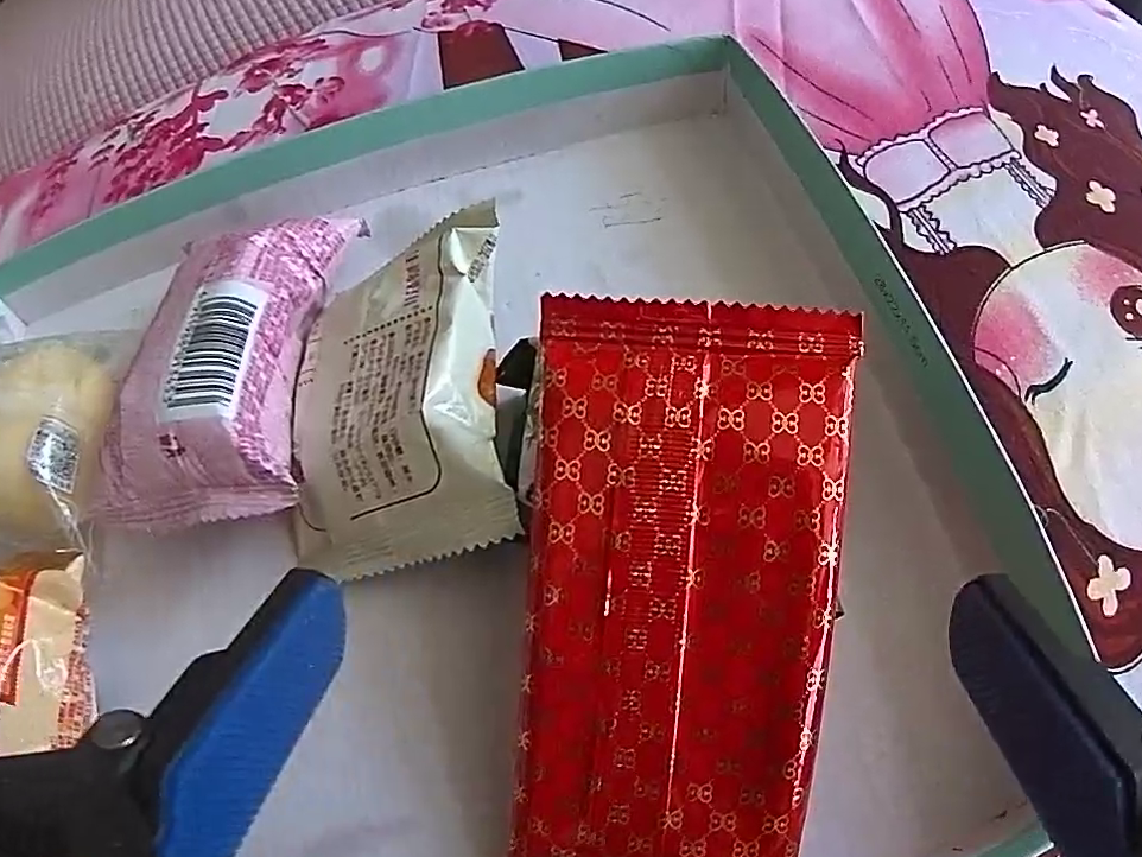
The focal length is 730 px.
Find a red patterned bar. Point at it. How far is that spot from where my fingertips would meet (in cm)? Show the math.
Where the fingertips would meet: at (648, 564), depth ≈ 12.9 cm
Red patterned bar: at (689, 594), depth ≈ 12.2 cm
Ahead = object depth - fingertip depth = 12.2 - 12.9 = -0.7 cm
Right of the fingertips ≈ 0.7 cm
Down from the fingertips ≈ 0.3 cm
Straight-line distance = sqrt(ahead^2 + right^2 + down^2) = sqrt((-0.7)^2 + 0.7^2 + 0.3^2) = 1.0 cm
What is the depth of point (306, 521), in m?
0.16
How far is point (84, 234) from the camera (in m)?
0.20
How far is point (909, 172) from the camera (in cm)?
21.5
